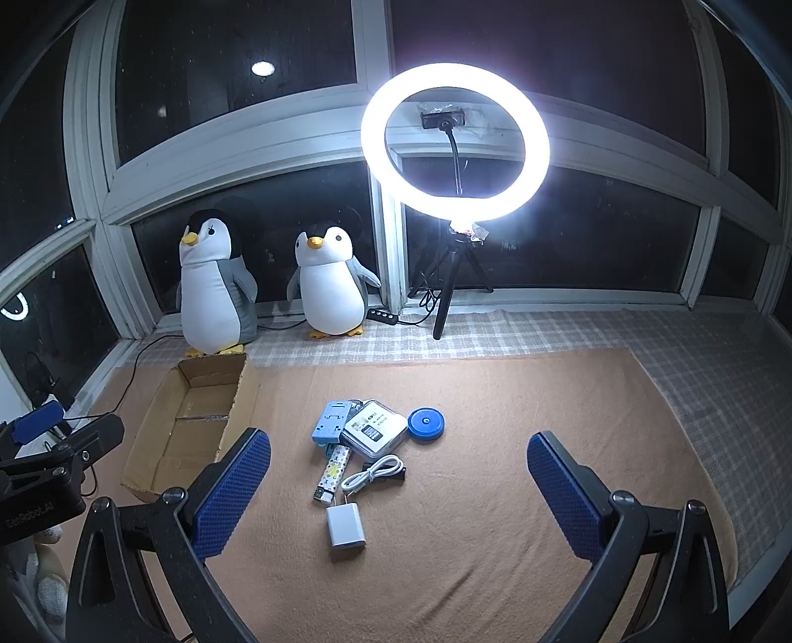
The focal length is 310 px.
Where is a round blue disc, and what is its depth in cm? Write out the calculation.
Pixel: (426, 424)
Edges: (408, 425), (444, 425)
Size in pixels = 444 - 408 = 36 px
True size ~ 4.8 cm
Depth = focal length * true size / size in pixels = 310 * 4.8 / 36 = 41.3 cm
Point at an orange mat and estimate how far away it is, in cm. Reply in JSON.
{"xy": [495, 495], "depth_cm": 31.4}
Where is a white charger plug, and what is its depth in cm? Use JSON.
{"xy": [345, 532], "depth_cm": 27.1}
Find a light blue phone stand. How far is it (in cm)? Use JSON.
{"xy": [330, 423], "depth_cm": 38.0}
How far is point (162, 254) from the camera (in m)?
0.588
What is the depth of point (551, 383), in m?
0.449
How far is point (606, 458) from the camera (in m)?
0.324
